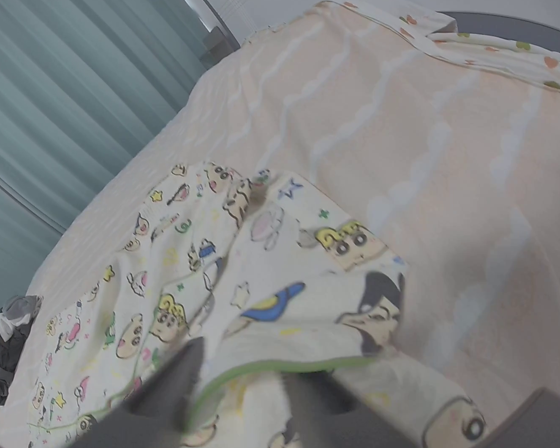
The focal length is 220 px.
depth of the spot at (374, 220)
The z-distance from the camera to the spot at (374, 220) is 143 mm.
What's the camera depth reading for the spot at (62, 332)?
The distance from the camera to the spot at (62, 332) is 259 mm.
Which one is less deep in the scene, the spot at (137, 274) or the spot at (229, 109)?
Comparing the spot at (137, 274) with the spot at (229, 109), the nearer to the camera is the spot at (137, 274).
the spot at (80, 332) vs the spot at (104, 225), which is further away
Out of the spot at (80, 332) and the spot at (104, 225), the one further from the camera is the spot at (104, 225).
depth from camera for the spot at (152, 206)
The distance from the camera to the spot at (152, 206) comes out to 308 mm.
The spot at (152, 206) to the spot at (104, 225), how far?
The segment joining the spot at (152, 206) and the spot at (104, 225) has a length of 353 mm.
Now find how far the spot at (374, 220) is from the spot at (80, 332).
From the spot at (80, 332) to the spot at (374, 220) it is 405 mm.
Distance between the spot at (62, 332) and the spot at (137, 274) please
Measured point to point, the spot at (62, 332) and the spot at (137, 274) are 267 mm apart.
